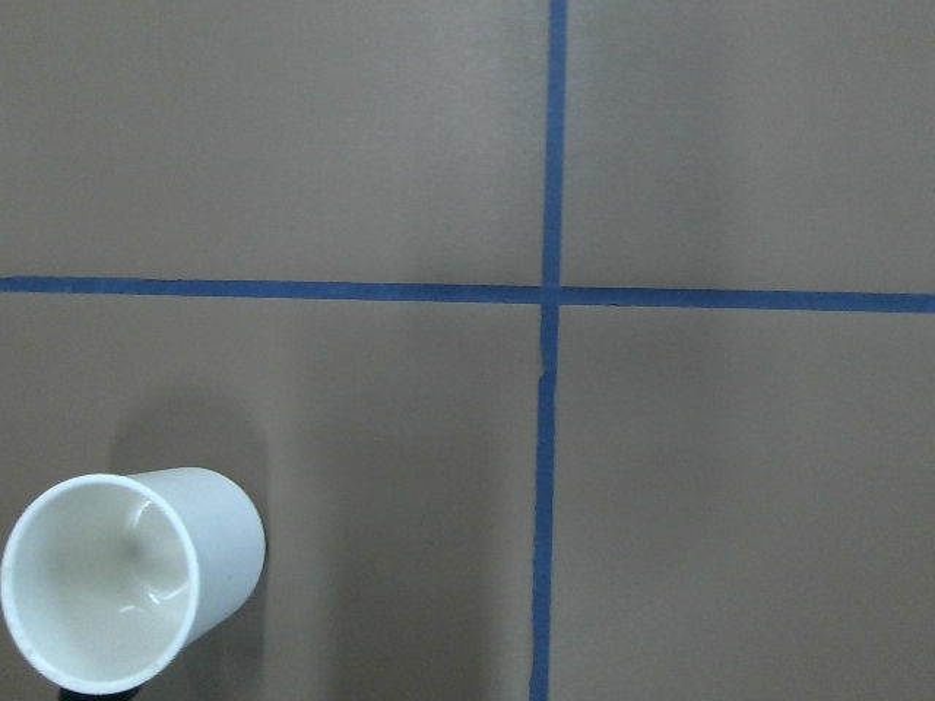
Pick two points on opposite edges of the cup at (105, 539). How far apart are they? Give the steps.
Actual span ≈ 9.4 cm
Edge pixels: (61, 484), (189, 642)
Apparent span = √((189 - 61)² + (642 - 484)²) = 203 px
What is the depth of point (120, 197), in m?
0.408
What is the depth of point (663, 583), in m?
0.355
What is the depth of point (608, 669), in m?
0.355
